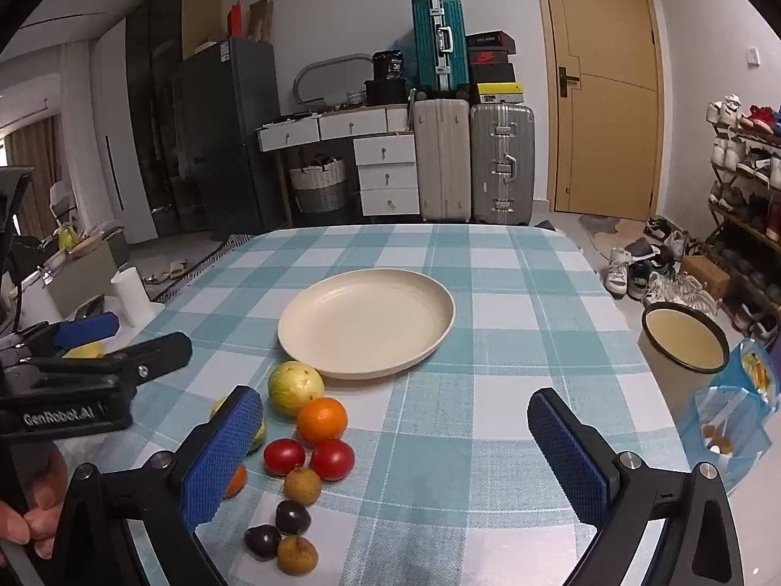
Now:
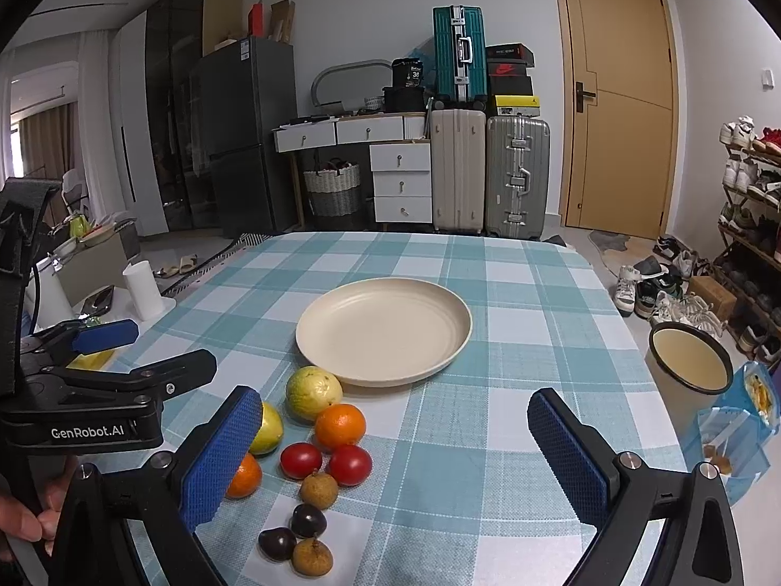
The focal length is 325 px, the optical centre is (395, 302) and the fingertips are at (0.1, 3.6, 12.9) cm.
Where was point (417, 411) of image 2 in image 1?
[401, 402]
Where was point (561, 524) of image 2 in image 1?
[552, 513]
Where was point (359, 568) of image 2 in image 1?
[345, 564]
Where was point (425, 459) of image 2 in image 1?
[410, 451]
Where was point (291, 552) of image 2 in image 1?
[276, 549]
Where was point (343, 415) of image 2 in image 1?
[324, 409]
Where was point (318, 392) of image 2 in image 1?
[298, 387]
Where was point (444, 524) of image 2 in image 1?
[431, 517]
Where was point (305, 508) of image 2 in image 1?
[289, 504]
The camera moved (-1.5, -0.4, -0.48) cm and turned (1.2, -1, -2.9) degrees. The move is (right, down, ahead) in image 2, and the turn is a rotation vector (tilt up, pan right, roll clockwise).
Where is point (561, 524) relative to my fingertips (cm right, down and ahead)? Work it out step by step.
In image 1: (552, 513)
Lens distortion: too large to triangulate
Depth ≈ 17.8 cm
Right of the camera ≈ 12.6 cm
Down from the camera ≈ 16.7 cm
Offset = (right, down, depth) - fingertips = (12.6, 16.7, 17.8) - (0.1, 3.6, 12.9) = (12.5, 13.1, 4.9) cm
Would the fingertips close on that exact spot? no
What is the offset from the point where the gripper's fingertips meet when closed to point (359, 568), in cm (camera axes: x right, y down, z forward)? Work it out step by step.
In image 1: (345, 564)
Lens distortion: too large to triangulate
Depth ≈ 16.6 cm
Right of the camera ≈ -2.4 cm
Down from the camera ≈ 18.2 cm
Offset = (right, down, depth) - fingertips = (-2.4, 18.2, 16.6) - (0.1, 3.6, 12.9) = (-2.5, 14.6, 3.7) cm
Would the fingertips close on that exact spot? no
